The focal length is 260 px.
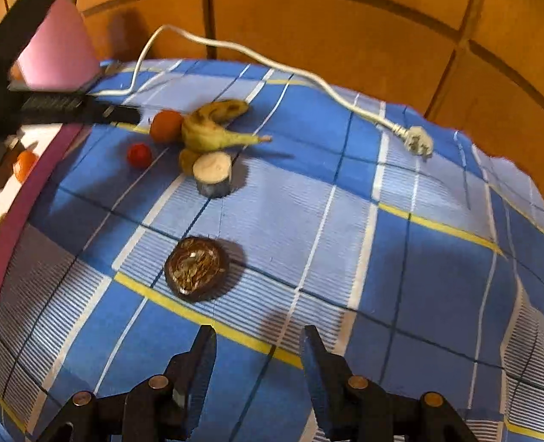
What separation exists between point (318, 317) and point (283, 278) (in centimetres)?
3.7

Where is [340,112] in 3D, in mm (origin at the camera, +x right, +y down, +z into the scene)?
(81, -130, 285)

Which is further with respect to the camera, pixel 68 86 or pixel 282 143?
pixel 68 86

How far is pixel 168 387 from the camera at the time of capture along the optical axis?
67 mm

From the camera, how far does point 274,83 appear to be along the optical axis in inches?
13.16

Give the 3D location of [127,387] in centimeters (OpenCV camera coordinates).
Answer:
(-9.1, 10.2, 12.3)

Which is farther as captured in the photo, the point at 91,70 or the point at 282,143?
the point at 91,70

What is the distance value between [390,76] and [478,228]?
267mm

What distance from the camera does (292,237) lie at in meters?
0.203

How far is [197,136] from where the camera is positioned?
0.693ft

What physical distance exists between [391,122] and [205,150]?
24.9cm

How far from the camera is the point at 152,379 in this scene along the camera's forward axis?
0.225 feet

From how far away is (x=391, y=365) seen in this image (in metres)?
0.149

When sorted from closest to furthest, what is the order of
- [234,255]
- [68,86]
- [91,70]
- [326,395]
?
[326,395] → [234,255] → [68,86] → [91,70]

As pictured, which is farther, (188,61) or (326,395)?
(188,61)

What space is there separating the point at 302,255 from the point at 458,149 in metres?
0.318

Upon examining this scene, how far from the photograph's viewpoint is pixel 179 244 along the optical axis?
0.170 meters

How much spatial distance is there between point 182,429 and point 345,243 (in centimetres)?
17.6

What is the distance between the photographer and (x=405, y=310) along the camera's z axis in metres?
0.174

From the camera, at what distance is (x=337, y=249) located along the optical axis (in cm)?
20.0

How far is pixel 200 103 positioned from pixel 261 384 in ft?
1.039

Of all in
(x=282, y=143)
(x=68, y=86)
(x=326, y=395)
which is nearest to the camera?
(x=326, y=395)

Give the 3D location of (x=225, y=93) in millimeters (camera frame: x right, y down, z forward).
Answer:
(-60, -176, 324)
